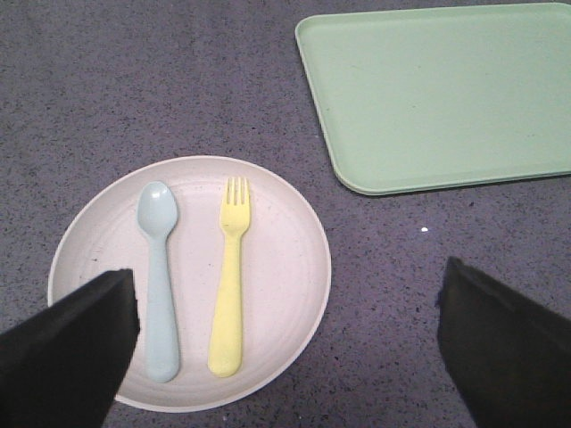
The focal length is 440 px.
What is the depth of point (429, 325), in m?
0.32
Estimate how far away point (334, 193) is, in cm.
39.0
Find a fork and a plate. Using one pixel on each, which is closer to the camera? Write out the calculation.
Fork: at (225, 352), depth ≈ 29.6 cm
Plate: at (286, 259), depth ≈ 34.8 cm
Comparison: 29.6 < 34.8
Answer: fork
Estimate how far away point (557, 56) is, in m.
0.51
